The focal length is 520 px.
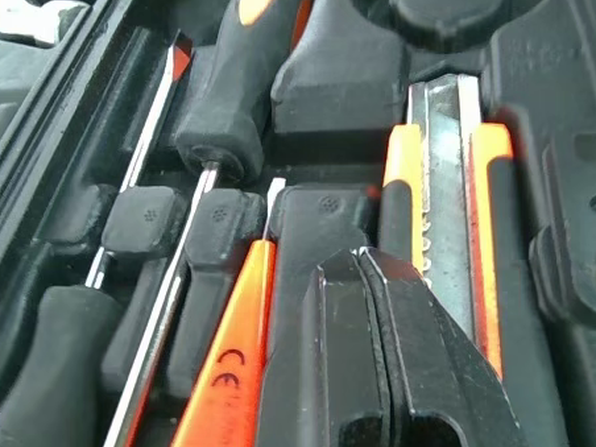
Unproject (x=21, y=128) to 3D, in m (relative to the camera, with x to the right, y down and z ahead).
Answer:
(-0.078, -0.027, 0.150)

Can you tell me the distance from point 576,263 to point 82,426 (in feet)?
0.323

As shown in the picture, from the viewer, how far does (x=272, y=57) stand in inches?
5.81

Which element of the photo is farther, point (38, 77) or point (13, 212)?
point (38, 77)

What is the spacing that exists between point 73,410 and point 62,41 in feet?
0.402

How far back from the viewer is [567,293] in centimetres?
8.9

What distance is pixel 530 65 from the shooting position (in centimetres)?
12.3

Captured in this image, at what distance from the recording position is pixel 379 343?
6.8 cm

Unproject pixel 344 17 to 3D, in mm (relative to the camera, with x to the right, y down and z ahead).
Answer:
(13, -58, 147)

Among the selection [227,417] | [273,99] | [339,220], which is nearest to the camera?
[227,417]

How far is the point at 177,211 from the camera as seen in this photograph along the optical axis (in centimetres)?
12.5

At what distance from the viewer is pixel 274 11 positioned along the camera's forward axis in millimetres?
158

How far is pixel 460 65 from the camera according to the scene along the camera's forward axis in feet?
0.454

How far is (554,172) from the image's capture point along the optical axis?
0.102 metres

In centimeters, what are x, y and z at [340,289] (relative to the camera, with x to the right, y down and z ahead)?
(0.7, 1.0, 8.1)

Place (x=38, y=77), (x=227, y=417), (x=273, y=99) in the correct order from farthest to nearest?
(x=38, y=77) > (x=273, y=99) > (x=227, y=417)

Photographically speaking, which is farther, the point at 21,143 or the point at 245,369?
the point at 21,143

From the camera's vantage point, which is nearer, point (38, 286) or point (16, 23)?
point (38, 286)

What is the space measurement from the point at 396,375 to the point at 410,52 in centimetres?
10.8

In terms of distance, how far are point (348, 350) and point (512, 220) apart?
0.057 metres

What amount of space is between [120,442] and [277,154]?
0.262ft

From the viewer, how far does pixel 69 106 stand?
0.150 m

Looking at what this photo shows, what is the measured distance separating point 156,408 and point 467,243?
0.237ft
